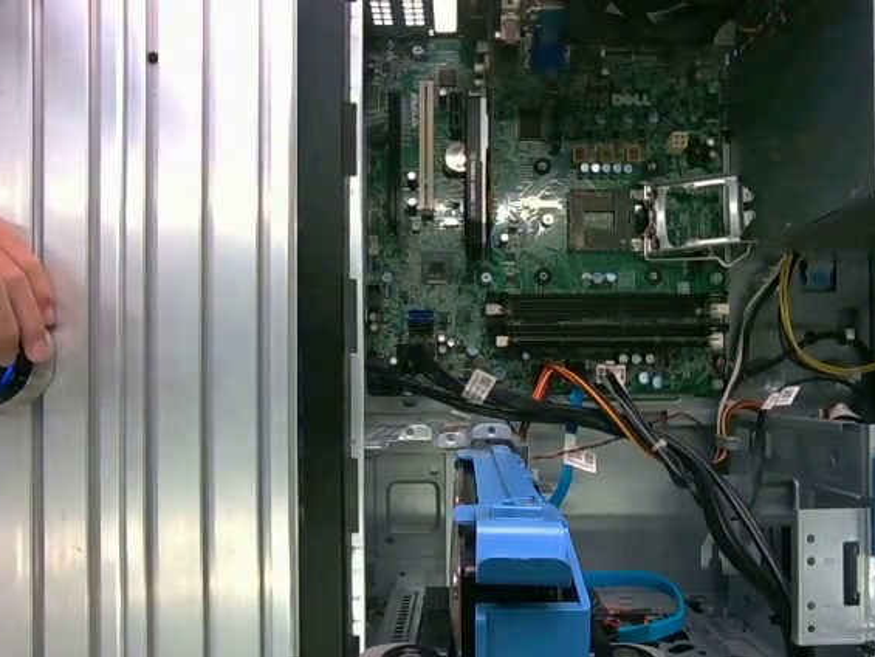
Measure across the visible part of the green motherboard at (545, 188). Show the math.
Physical span ≈ 20.2 cm
Opposite edges: (540, 365), (549, 71)
Span in the image = √((549 - 540)² + (365 - 71)²) = 294 px
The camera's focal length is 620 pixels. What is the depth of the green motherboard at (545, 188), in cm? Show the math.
Distance = focal length × physical span / span in the image = 620 × 20.2 / 294 = 42.6 cm
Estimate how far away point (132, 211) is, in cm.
43.0
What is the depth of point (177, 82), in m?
0.433
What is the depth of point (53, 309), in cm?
42.2
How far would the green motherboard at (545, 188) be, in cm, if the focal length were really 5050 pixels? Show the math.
Distance = focal length × physical span / span in the image = 5050 × 20.2 / 294 = 347.0 cm
